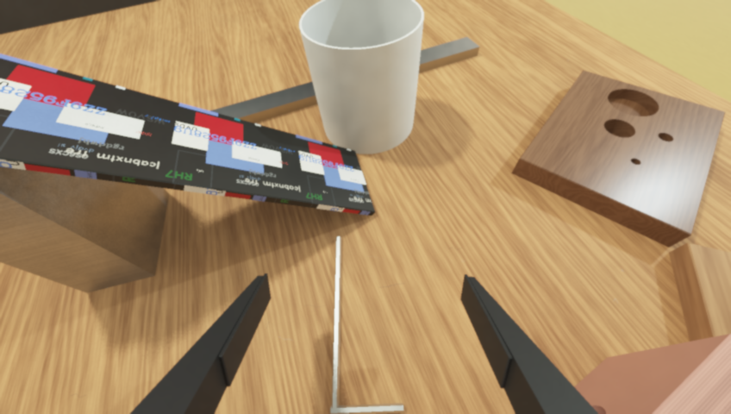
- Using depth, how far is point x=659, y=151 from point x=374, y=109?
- approx. 0.175 meters
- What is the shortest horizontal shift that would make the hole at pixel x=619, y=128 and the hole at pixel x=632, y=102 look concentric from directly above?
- approx. 0.033 meters
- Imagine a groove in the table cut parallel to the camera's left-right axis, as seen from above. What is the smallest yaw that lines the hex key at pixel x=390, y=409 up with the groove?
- approx. 88 degrees
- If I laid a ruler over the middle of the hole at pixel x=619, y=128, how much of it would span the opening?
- approx. 0.018 meters
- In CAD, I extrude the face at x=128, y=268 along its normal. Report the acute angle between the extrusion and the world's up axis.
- approx. 90 degrees
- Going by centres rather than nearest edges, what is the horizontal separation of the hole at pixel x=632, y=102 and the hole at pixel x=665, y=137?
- approx. 0.035 meters
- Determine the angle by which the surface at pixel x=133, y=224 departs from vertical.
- approx. 0 degrees
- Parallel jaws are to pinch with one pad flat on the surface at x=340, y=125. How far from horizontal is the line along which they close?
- approx. 1 degree
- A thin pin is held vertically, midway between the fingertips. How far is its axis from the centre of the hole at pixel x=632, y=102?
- approx. 0.228 meters
